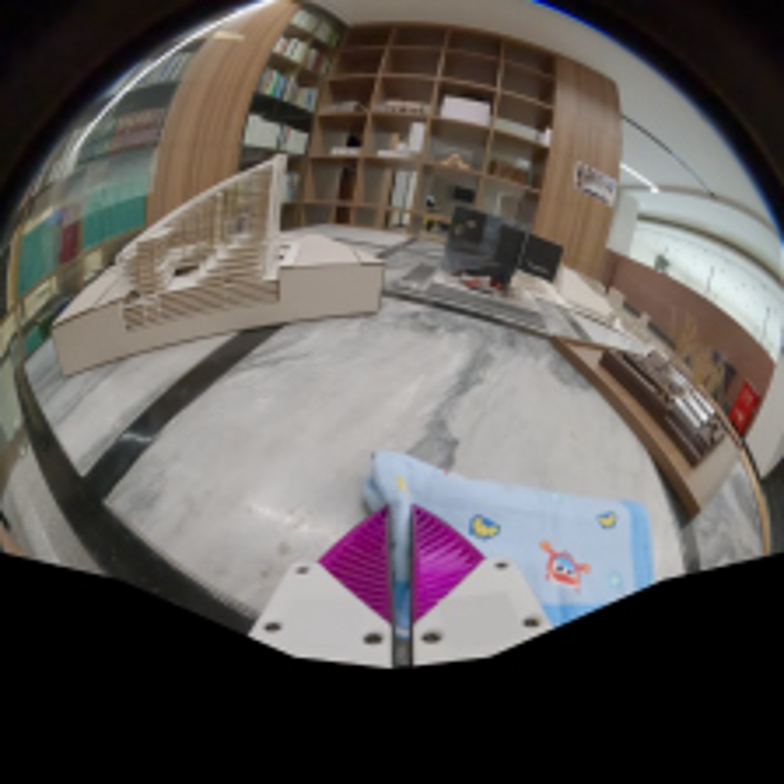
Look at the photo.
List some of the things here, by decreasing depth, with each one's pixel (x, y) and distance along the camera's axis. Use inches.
black building model: [477, 243]; 29.5 in
white architectural model: [222, 260]; 12.7 in

